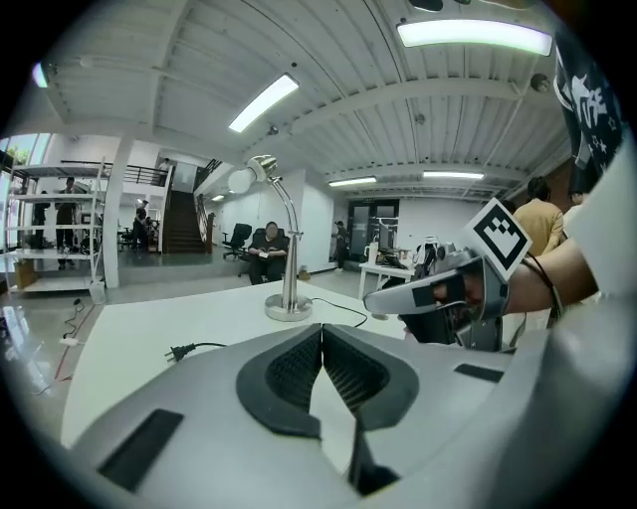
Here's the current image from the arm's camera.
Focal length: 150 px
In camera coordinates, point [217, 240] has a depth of 461.5cm.
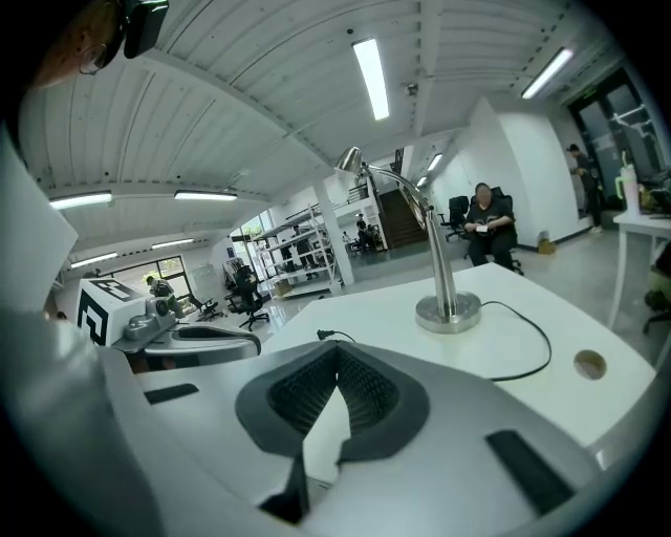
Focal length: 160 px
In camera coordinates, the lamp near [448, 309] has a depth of 29.6cm.
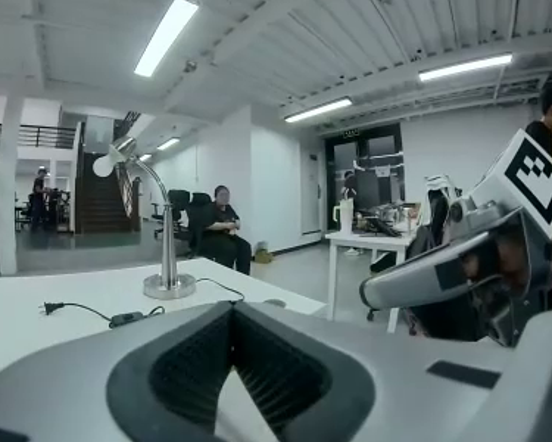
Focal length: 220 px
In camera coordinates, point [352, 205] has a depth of 176.5cm.
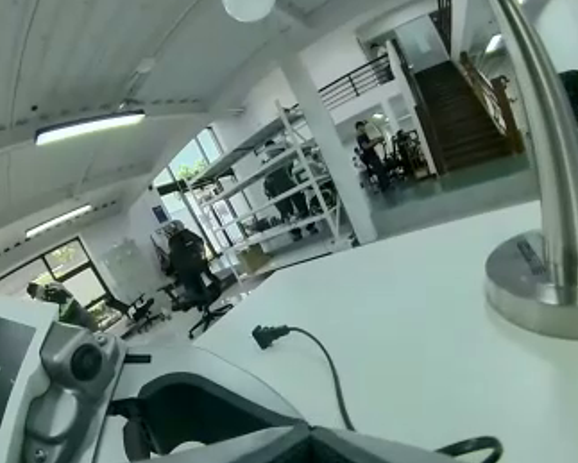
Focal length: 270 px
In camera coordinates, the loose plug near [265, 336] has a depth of 30.8cm.
